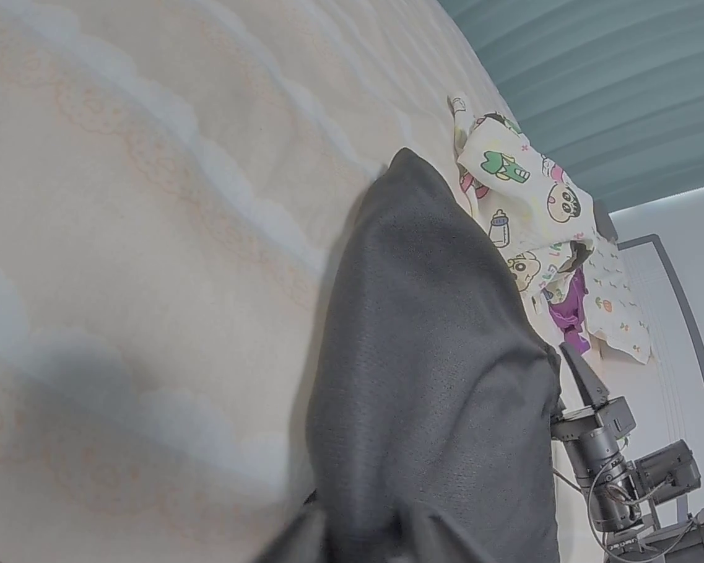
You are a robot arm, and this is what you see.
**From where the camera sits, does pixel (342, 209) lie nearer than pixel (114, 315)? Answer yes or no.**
No.

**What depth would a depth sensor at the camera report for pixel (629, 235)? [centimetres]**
Maybe 138.3 cm.

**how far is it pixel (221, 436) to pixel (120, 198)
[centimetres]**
Just about 7.3 cm.

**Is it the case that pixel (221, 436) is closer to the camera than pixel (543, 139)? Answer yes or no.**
Yes.

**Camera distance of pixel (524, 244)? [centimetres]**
26.4 cm, roughly.

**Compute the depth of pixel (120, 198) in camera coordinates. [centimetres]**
The depth is 8.0 cm.

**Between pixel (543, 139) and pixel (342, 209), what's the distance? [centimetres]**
~180.5 cm

